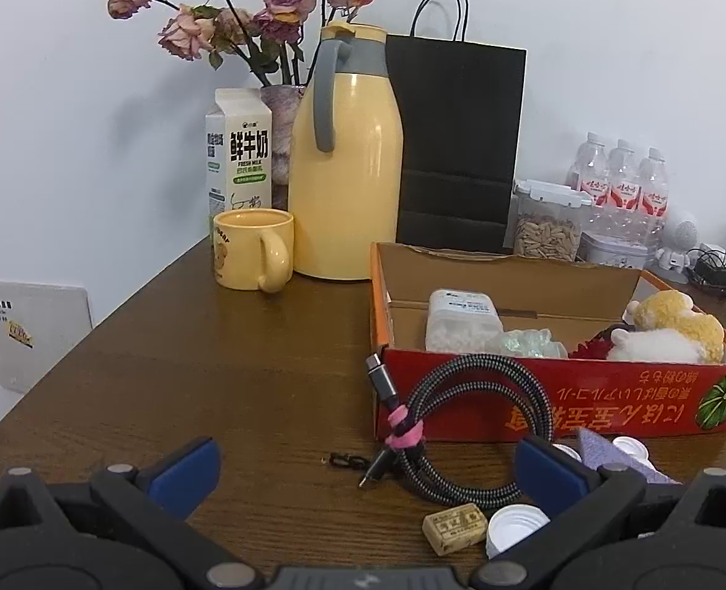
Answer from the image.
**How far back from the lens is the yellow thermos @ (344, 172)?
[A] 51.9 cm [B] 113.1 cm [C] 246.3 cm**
A

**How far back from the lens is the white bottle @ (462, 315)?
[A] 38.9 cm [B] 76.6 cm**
A

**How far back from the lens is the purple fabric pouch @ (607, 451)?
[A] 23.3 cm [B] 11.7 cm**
A

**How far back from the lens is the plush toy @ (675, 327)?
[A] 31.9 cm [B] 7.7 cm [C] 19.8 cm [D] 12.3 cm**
A

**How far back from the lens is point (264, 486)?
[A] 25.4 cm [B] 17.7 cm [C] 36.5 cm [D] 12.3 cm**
A

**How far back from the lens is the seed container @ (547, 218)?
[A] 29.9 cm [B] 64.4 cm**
B

